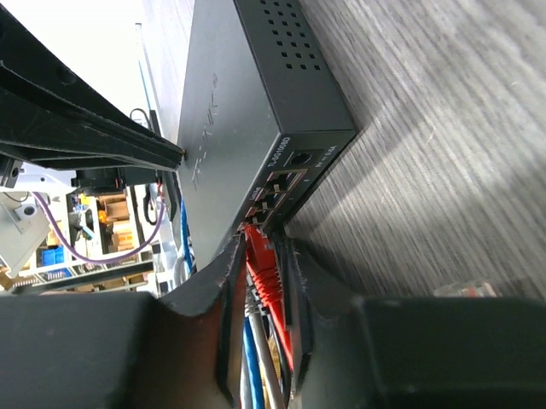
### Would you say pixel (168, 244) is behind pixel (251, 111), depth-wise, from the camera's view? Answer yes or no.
yes

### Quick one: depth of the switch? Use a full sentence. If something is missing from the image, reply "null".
The distance from the camera to the switch is 4.8 inches.

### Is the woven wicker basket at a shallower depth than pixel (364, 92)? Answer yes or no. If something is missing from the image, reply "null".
null

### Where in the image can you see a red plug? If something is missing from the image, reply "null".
(266, 273)

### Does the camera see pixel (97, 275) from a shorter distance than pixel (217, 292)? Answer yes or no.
no

